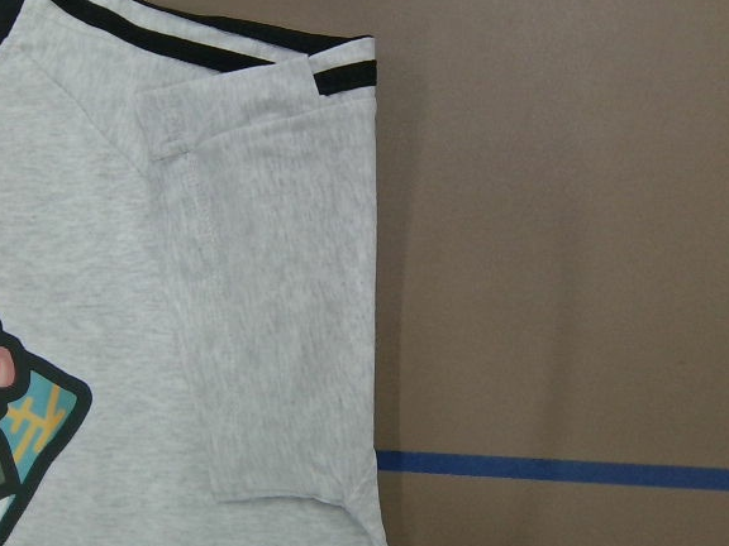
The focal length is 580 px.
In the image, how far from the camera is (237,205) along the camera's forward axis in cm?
29.2

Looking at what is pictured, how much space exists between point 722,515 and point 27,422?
0.340 m

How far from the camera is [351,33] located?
0.301 meters

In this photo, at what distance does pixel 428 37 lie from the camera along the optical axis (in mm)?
296

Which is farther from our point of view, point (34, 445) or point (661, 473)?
point (34, 445)

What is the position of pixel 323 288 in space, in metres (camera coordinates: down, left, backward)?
(0.008, 0.020, -0.283)

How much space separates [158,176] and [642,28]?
0.252 m

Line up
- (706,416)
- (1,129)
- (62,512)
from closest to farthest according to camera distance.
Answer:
(706,416)
(62,512)
(1,129)

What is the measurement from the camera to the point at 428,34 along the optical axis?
0.296 m

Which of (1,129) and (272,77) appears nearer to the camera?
(272,77)

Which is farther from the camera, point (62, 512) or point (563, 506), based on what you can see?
point (62, 512)

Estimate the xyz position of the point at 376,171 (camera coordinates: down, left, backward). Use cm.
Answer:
(-5.2, -0.6, -29.6)

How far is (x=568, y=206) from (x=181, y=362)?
0.675 feet

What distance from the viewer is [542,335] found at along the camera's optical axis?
0.280 meters

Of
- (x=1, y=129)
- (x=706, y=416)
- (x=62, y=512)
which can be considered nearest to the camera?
(x=706, y=416)

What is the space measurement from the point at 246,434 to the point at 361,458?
57 mm

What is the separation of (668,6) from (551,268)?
0.459 feet

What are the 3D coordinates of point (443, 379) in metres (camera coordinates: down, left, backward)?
(0.051, -0.038, -0.283)

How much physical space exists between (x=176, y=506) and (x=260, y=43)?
239 mm

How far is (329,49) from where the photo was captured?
10.86 inches

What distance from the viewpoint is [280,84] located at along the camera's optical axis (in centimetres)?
28.0

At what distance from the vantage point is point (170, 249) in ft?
0.983

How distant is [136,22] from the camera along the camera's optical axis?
309 mm
